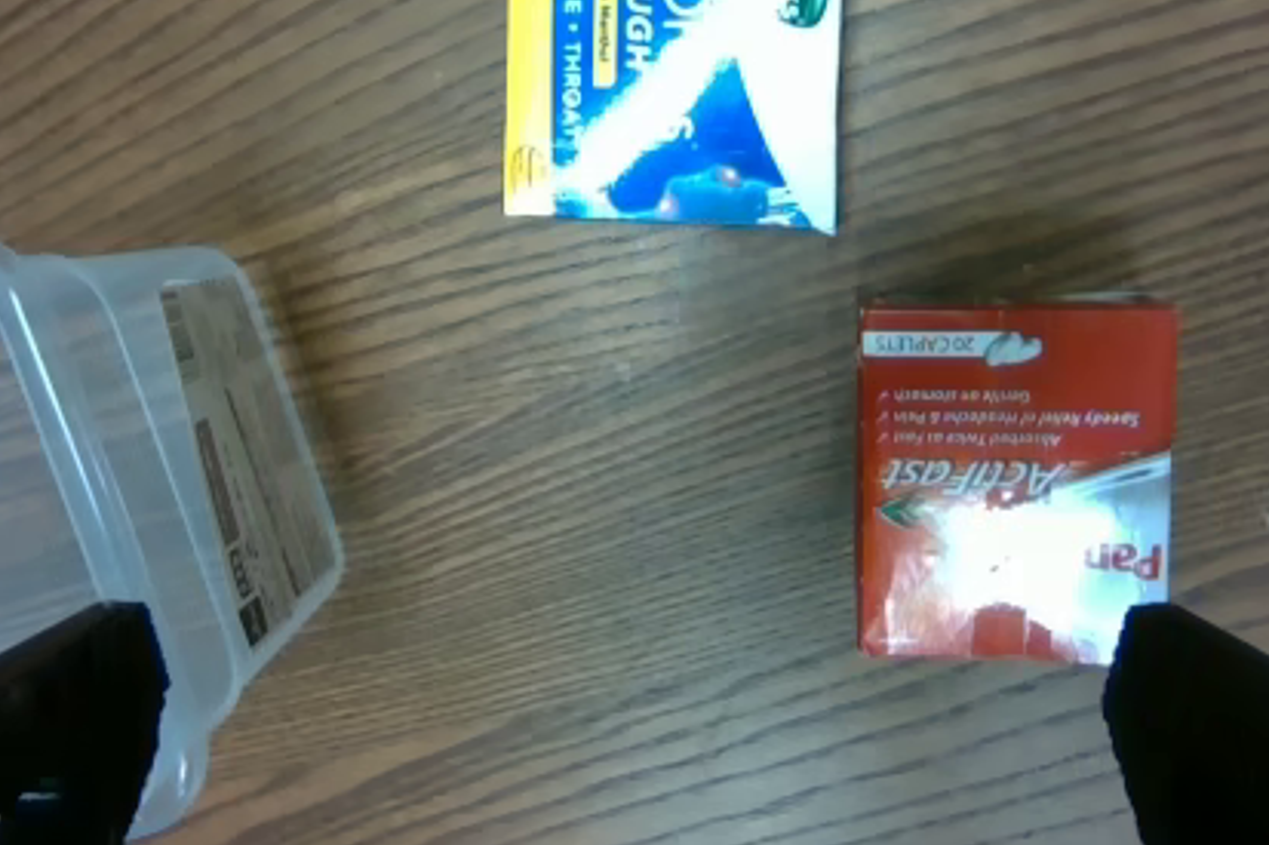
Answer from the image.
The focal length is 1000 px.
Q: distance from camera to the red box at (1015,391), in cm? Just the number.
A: 22.8
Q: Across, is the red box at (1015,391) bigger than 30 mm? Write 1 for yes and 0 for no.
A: 1
